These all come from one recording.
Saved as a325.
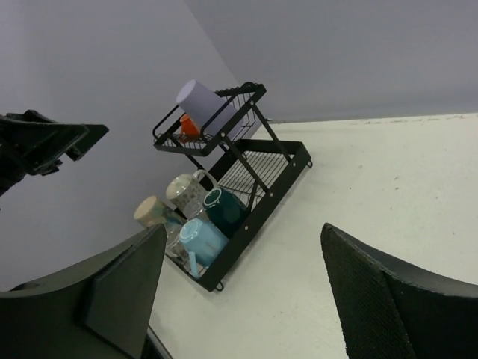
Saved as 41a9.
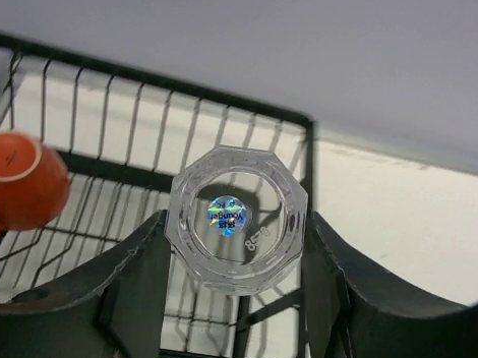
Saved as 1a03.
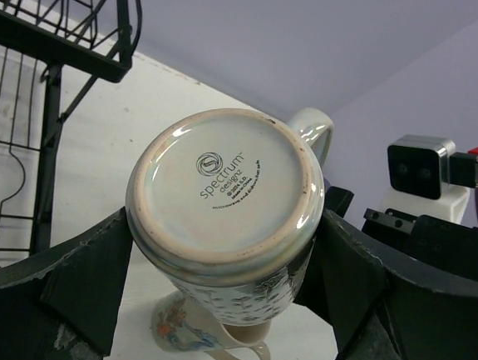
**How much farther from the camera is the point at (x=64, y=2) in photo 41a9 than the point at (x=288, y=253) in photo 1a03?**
38.4 centimetres

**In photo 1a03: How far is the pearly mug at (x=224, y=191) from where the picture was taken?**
about 13.1 centimetres

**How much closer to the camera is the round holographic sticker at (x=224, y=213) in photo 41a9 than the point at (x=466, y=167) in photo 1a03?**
6.4 centimetres

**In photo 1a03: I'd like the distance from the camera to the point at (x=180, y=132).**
about 14.7 centimetres

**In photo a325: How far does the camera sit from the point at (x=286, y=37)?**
about 73.7 centimetres

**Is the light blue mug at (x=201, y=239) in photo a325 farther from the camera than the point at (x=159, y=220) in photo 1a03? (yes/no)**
yes

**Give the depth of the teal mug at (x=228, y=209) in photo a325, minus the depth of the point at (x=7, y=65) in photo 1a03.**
18.7 centimetres

